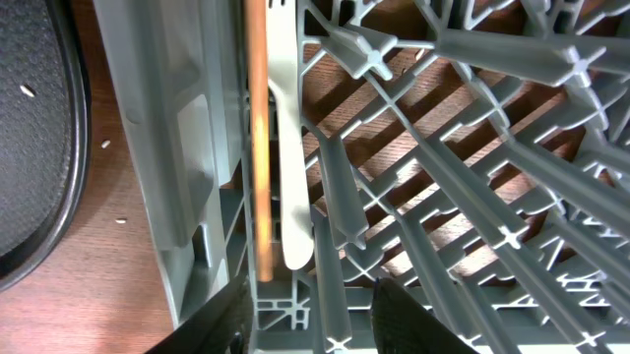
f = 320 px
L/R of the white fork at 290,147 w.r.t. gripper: Left.
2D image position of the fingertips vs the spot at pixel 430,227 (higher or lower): Lower.
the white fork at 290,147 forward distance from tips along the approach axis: 77 mm.
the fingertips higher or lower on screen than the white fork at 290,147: Lower.
